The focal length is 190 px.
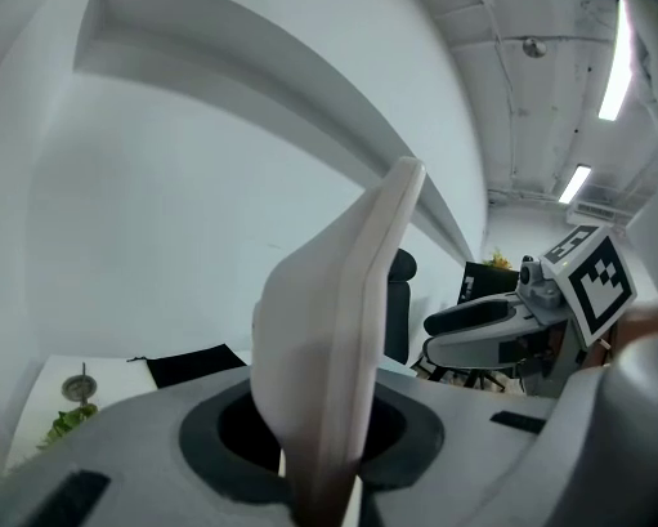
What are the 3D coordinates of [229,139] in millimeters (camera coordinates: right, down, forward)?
(-221, -287, 367)

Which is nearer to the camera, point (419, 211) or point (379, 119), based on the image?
point (379, 119)

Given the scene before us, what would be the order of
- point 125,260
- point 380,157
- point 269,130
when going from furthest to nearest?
1. point 380,157
2. point 269,130
3. point 125,260

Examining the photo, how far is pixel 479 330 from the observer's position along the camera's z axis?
0.462ft

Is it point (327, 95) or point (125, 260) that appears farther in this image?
point (327, 95)

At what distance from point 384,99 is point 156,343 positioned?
88.0cm

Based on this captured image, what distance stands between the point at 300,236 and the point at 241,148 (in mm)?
287

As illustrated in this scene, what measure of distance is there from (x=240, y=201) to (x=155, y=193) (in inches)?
7.41

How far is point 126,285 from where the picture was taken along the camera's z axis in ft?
0.88

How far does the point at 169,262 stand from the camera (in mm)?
329

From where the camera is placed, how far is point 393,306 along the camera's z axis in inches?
34.40

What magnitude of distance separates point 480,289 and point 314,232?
1123 mm

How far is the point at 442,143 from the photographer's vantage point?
0.88 metres

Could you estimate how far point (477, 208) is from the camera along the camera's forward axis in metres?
1.93

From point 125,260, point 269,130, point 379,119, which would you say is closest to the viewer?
point 125,260

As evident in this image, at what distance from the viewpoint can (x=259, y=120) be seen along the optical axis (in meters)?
0.40

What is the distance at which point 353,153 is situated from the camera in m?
0.66

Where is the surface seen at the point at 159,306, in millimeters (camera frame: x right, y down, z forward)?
(-361, 93, 322)

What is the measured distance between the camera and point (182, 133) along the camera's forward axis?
0.29m

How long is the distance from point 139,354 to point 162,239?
0.883ft

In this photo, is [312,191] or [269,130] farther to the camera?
[312,191]

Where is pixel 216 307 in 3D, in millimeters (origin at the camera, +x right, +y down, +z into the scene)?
(-271, 108, 422)

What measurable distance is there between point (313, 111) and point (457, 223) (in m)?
1.31
